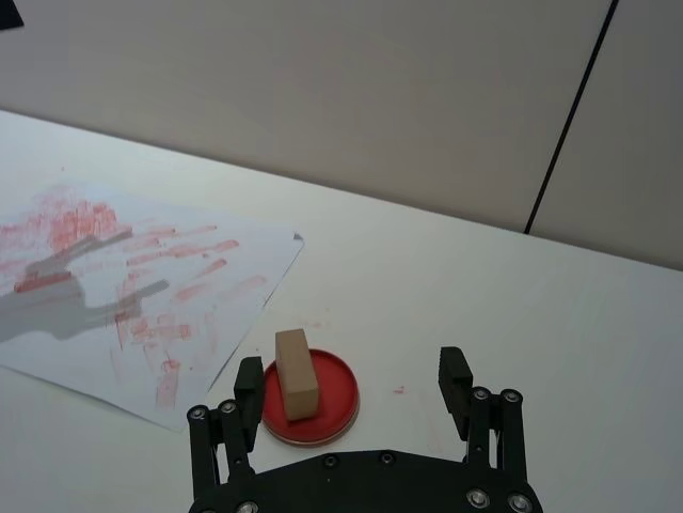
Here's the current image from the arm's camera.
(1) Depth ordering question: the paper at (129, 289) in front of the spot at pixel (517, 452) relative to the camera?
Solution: no
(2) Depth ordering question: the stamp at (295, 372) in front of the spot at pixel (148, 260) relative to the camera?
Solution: yes
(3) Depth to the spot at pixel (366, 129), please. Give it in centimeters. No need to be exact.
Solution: 43 cm
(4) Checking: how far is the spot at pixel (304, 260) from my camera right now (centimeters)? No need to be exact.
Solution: 38 cm
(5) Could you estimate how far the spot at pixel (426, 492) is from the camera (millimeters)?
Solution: 99 mm
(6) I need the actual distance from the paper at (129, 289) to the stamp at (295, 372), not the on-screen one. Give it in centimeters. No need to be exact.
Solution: 19 cm
